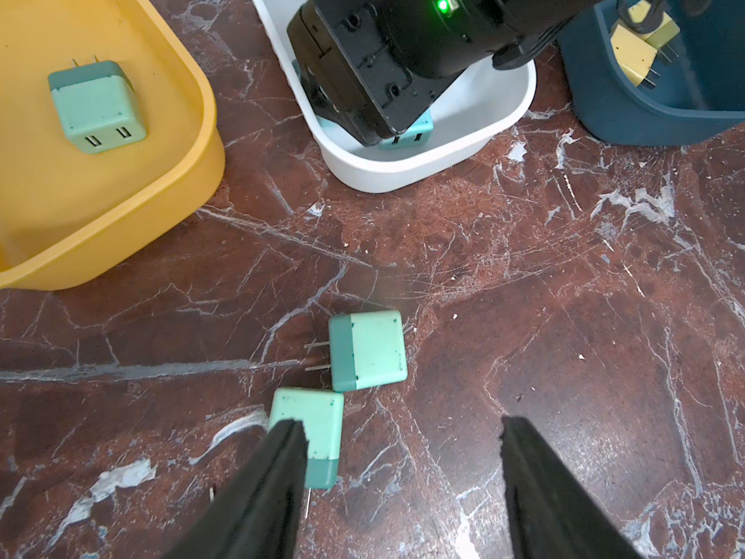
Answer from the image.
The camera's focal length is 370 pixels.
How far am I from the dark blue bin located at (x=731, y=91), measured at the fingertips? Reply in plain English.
Straight-line range from the fingertips to the dark blue bin located at (x=731, y=91): 16.3 inches.
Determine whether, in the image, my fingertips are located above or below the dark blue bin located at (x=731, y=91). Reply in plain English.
In the image, the fingertips are below the dark blue bin located at (x=731, y=91).
